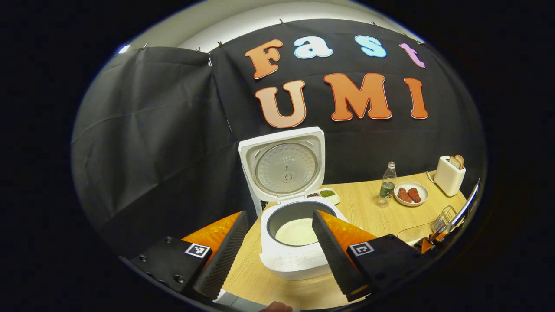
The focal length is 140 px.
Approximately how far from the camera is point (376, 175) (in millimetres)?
712

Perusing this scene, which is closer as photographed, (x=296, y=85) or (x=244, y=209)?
(x=296, y=85)

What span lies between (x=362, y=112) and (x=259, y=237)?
2.857 feet

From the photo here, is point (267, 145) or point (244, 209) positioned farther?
point (244, 209)

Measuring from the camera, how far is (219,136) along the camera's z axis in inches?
36.49

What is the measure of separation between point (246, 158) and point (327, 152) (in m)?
0.577

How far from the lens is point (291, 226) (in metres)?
0.432

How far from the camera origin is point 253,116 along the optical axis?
3.178ft

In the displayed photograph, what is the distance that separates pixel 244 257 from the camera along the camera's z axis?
37.3 cm

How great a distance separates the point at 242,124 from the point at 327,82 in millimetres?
694

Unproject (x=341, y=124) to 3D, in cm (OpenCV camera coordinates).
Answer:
(36.3, -21.9, 70.8)

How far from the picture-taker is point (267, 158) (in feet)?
1.272

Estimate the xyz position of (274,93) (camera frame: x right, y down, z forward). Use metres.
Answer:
(-0.023, -0.477, 0.818)

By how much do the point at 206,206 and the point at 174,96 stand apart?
31.20 inches

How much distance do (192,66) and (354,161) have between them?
139.0 centimetres

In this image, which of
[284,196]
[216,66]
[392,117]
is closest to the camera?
[284,196]

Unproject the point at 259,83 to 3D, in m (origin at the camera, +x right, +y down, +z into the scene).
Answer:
(-0.126, -0.586, 0.825)

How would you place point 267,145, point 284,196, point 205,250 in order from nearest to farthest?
point 205,250
point 267,145
point 284,196

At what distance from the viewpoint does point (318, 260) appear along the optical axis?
0.195m

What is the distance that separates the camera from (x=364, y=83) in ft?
1.830

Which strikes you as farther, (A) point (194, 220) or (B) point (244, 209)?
(B) point (244, 209)

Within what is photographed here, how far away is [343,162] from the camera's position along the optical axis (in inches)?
30.43

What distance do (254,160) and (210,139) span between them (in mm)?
615
